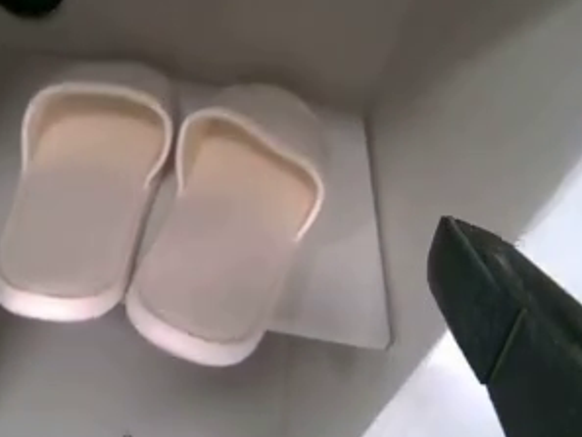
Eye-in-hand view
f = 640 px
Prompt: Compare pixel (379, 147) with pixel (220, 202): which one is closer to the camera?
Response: pixel (220, 202)

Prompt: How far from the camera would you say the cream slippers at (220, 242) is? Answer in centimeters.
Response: 34.8 cm

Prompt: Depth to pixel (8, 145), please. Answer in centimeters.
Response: 38.5 cm

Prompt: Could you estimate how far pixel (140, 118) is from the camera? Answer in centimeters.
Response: 39.3 cm

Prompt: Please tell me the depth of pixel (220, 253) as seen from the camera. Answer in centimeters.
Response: 34.4 cm

